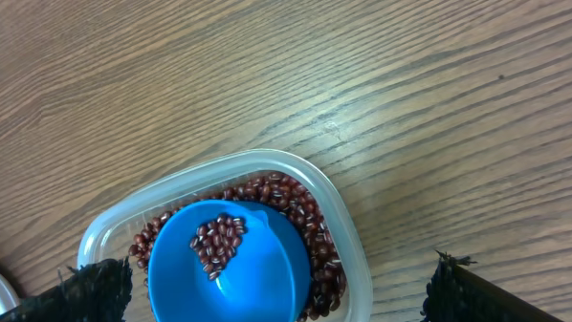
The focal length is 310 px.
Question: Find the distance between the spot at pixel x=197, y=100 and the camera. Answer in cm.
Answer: 24.0 cm.

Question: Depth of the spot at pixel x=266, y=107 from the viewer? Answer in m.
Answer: 0.228 m.

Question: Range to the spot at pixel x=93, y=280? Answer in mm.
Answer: 76 mm.

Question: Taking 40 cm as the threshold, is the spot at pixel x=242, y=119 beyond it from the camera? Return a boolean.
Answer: False

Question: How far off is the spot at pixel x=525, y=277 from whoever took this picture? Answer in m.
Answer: 0.192 m.

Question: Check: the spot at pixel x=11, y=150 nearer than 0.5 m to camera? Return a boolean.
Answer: True

